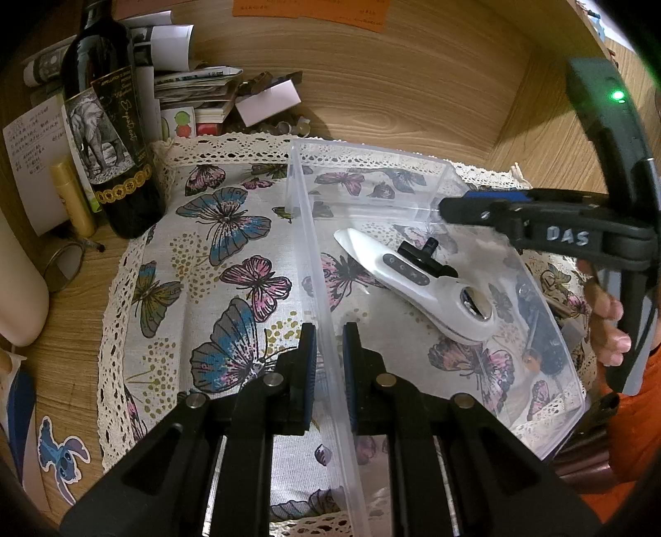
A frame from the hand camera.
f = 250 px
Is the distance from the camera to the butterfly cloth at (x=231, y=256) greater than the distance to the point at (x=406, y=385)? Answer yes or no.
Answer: yes
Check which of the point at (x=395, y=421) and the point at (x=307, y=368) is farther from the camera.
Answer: point at (x=307, y=368)
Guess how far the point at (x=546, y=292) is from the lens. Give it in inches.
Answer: 9.6
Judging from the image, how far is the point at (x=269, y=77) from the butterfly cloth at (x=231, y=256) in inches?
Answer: 8.5
